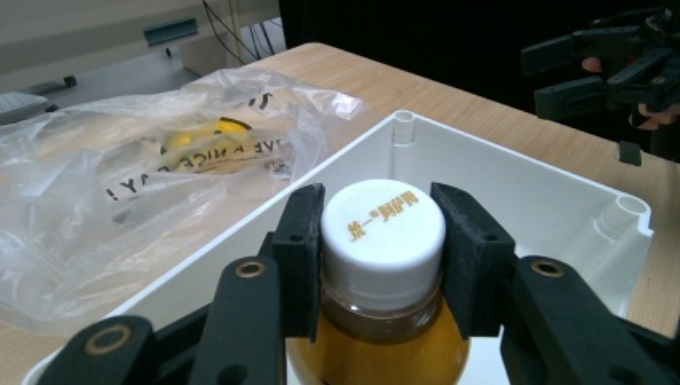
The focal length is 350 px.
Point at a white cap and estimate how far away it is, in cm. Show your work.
Pixel: (384, 228)
Opposite edges: (324, 244), (441, 244)
Span in the image = 441 - 324 = 117 px
Physical span: about 2.7 cm
Depth = focal length * physical span / span in the image = 350 * 2.7 / 117 = 8.1 cm
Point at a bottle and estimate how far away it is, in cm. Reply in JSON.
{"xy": [390, 340], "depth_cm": 8.1}
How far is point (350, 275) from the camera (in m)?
0.076
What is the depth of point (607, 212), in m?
0.234
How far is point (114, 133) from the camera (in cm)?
31.6
